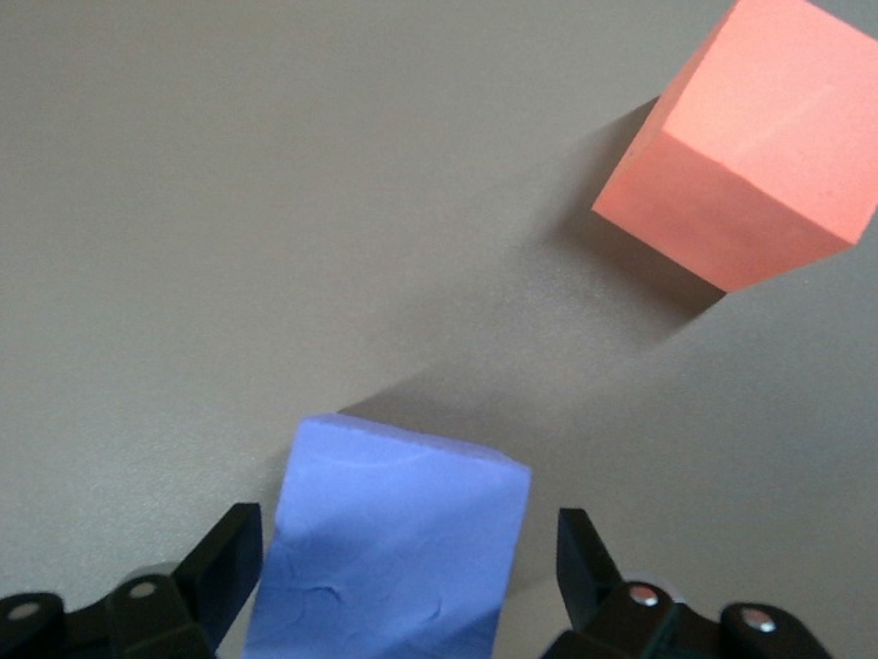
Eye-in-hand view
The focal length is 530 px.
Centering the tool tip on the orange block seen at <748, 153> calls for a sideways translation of 3.7 inches to the right.
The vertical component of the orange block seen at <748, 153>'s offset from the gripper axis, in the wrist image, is 4.5 inches up.
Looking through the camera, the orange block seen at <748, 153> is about 5.7 inches away.
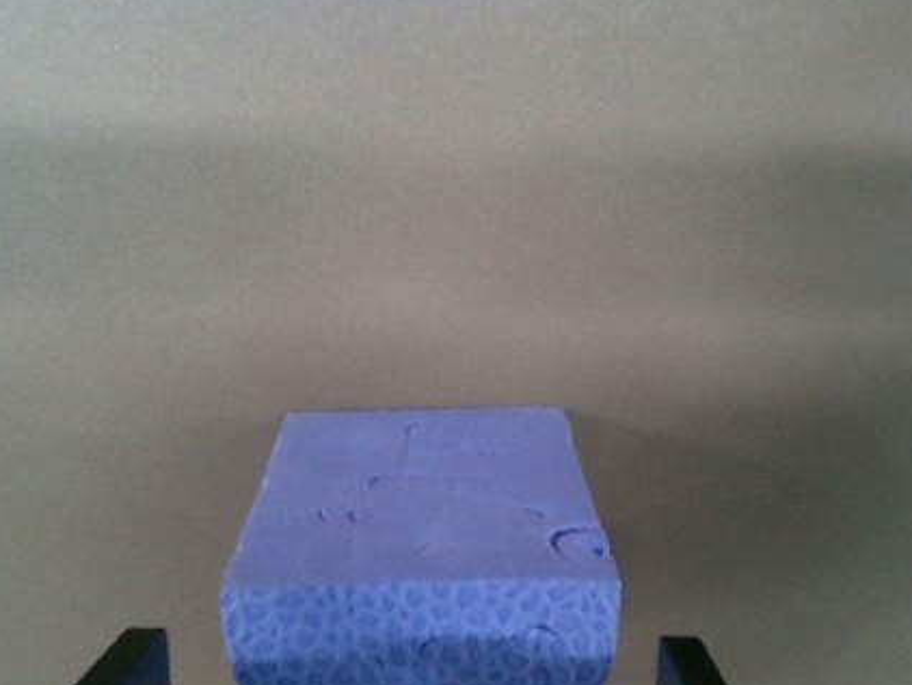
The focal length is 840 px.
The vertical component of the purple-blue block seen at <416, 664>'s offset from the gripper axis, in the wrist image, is 0.9 inches up.
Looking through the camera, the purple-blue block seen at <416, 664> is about 4.7 inches away.
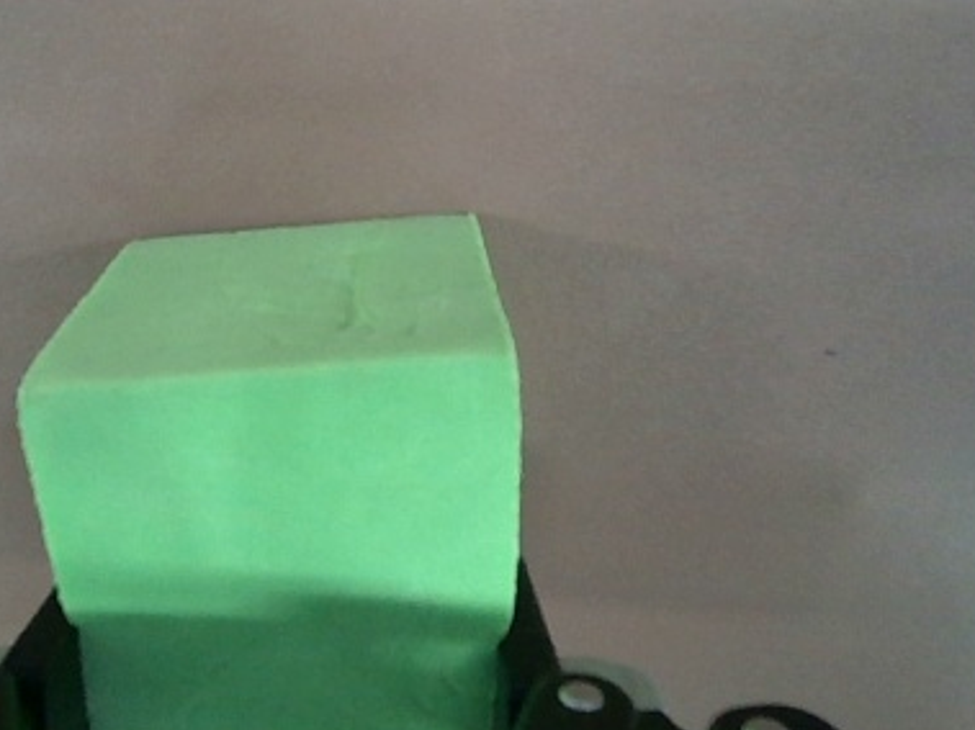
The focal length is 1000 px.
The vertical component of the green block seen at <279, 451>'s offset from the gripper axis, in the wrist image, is 1.7 inches up.
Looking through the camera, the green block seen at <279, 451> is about 4.5 inches away.
